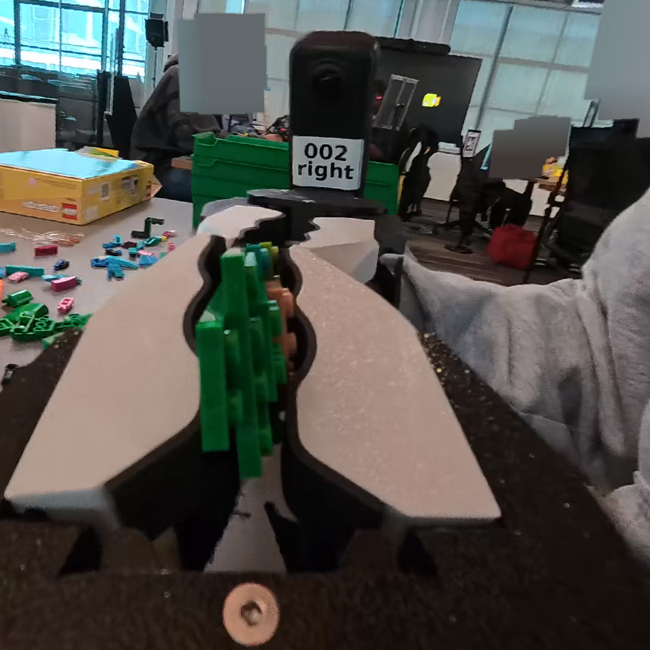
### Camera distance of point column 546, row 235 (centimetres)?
Roughly 343.7 cm from the viewpoint.

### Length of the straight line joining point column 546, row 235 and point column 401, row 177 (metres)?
~1.033 m

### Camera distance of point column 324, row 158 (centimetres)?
About 26.2 cm.

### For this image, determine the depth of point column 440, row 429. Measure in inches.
Roughly 3.2 in from the viewpoint.

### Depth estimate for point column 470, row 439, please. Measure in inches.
It's 3.1 in away.

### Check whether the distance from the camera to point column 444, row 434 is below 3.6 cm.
No.

